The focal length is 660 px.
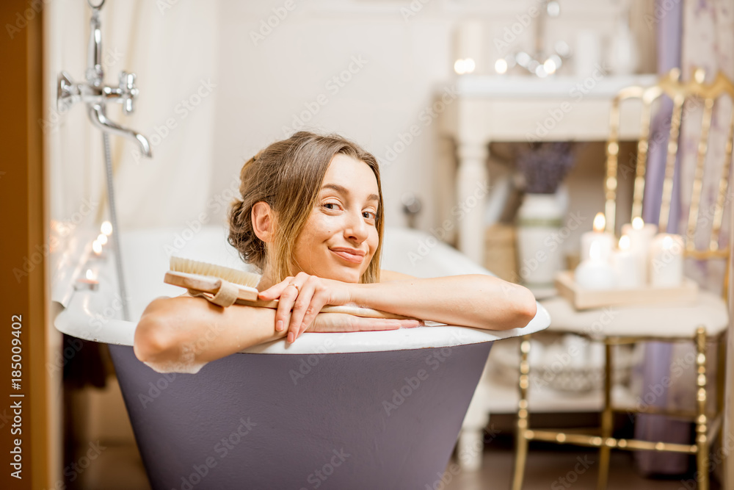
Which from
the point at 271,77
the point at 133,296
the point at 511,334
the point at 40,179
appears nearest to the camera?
the point at 40,179

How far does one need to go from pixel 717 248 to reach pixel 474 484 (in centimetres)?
90

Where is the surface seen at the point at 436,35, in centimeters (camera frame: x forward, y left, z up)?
(222, -23, 70)

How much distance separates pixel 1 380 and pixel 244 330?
272 millimetres

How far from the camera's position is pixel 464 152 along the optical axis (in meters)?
1.83

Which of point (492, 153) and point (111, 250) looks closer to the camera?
point (111, 250)

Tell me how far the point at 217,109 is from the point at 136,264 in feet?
2.35

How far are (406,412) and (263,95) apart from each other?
1.43m

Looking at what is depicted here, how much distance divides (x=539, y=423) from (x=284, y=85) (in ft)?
4.65

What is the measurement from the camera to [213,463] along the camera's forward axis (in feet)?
3.34

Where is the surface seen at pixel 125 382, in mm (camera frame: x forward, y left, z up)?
(1083, 393, -224)

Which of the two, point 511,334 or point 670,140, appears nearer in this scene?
point 511,334

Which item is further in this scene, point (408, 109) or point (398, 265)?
point (408, 109)

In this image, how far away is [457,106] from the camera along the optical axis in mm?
1861

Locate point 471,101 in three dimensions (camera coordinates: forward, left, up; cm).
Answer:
(181, -29, 39)

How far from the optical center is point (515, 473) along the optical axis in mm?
1656

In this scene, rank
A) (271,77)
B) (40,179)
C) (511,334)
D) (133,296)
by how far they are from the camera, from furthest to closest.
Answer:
(271,77)
(133,296)
(511,334)
(40,179)

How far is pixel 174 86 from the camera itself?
185cm

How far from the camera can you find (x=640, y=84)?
1869 millimetres

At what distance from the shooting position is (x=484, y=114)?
182 cm

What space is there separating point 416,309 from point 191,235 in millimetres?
986

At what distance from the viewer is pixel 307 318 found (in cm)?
86

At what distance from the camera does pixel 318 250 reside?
928mm
